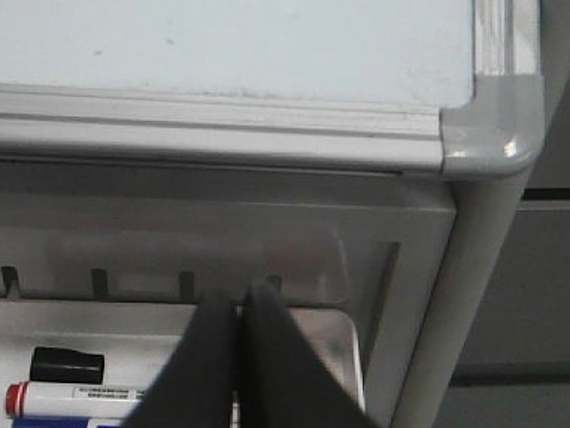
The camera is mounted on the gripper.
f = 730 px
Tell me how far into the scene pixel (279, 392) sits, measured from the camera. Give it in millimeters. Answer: Looks like 85 millimeters.
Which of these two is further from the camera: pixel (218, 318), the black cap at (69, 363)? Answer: The black cap at (69, 363).
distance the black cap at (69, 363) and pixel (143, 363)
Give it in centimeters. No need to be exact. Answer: Best guess: 3 centimeters.
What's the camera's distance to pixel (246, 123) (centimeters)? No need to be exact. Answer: 22 centimeters from the camera.
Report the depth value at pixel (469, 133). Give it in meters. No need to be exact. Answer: About 0.23 meters.
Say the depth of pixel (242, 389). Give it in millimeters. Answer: Roughly 97 millimeters.
